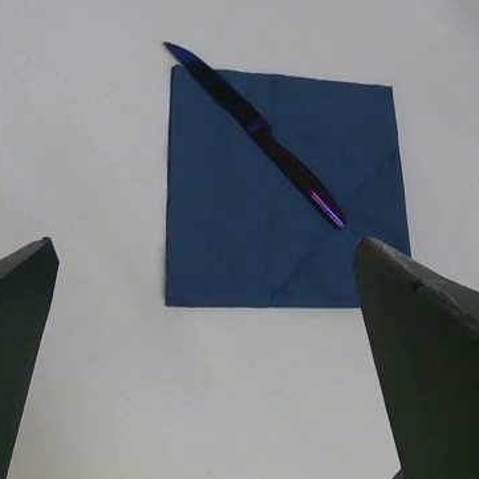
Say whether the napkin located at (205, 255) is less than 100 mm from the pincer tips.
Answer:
no
